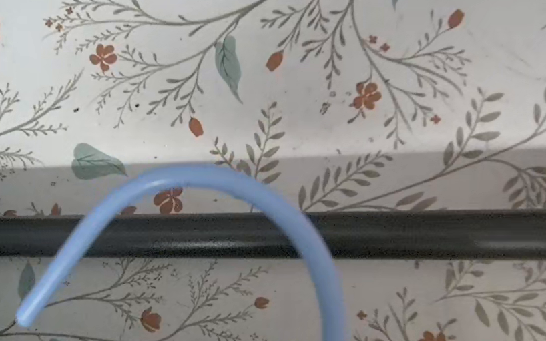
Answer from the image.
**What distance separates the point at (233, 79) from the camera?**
23.6 centimetres

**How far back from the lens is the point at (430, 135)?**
22.6 centimetres

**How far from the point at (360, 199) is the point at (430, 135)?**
4.2 centimetres

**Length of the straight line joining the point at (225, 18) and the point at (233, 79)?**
3.0 centimetres

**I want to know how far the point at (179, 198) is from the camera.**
22.9 centimetres

